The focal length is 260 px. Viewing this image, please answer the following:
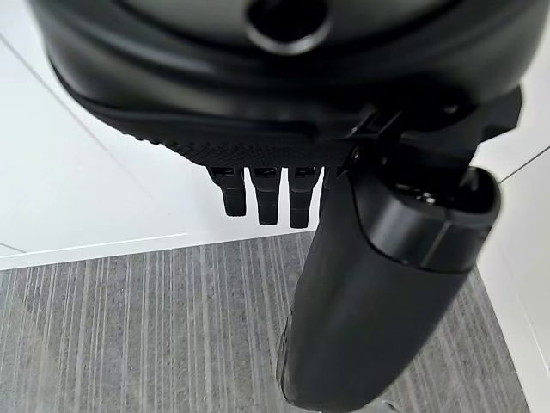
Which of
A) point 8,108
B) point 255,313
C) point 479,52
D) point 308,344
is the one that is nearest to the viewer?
point 479,52

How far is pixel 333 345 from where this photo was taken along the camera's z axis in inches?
3.31

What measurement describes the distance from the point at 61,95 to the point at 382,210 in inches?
13.32

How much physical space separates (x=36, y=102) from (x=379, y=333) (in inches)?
14.80

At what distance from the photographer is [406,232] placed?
59 millimetres

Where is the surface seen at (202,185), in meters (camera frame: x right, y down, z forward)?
(-0.139, -0.052, 0.426)

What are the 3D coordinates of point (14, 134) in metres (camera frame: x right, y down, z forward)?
(-0.316, -0.096, 0.298)

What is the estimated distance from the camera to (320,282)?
0.082 m

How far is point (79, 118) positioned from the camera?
0.289 meters

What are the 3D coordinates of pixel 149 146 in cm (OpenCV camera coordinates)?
(-17.7, -9.1, 33.5)

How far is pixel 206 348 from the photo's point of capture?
21.67 inches

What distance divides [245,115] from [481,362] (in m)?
0.810

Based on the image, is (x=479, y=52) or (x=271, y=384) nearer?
(x=479, y=52)

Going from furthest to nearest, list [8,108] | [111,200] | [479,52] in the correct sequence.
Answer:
1. [111,200]
2. [8,108]
3. [479,52]

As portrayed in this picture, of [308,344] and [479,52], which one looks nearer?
[479,52]

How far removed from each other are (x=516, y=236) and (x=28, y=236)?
99.7cm

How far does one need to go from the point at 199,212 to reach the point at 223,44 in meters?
0.487

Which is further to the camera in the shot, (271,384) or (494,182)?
(271,384)

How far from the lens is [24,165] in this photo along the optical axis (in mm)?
341

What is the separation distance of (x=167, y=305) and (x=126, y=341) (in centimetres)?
10.0

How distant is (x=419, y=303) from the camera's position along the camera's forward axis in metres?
0.067

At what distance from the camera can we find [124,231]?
0.537 metres

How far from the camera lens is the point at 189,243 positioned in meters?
0.617
